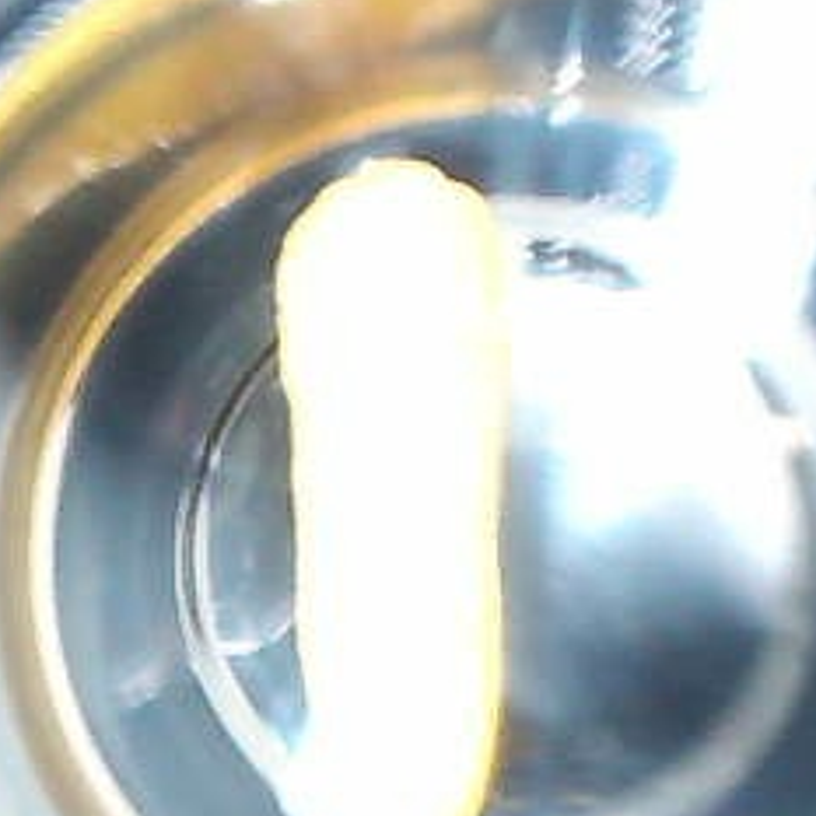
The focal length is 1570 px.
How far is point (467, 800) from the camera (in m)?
0.311
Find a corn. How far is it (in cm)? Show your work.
Location: (393, 509)
Edges: (292, 521), (502, 521)
Span in the image = 502 - 292 = 210 px
Real span ≈ 4.1 cm
Distance = focal length · real span / span in the image = 1570 · 4.1 / 210 = 30.7 cm
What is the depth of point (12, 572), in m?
0.309
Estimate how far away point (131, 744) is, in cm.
32.4
